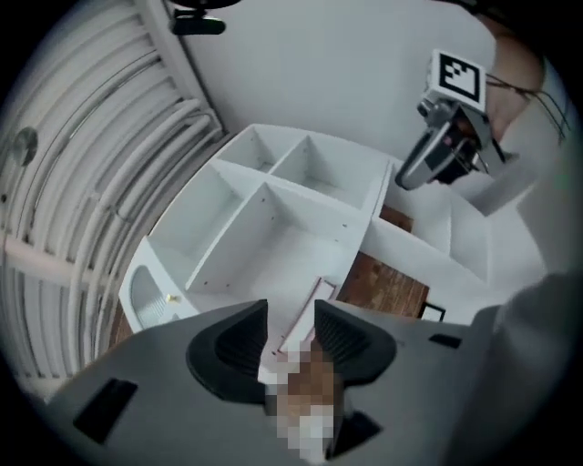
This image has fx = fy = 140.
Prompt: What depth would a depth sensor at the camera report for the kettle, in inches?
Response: I don't see the kettle anywhere in the frame.

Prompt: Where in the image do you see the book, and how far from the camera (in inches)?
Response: (303, 313), 9.3 inches

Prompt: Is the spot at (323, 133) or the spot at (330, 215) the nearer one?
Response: The spot at (330, 215)

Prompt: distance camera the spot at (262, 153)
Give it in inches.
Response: Roughly 28.1 inches

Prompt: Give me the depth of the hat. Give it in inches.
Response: I don't see the hat anywhere in the frame.

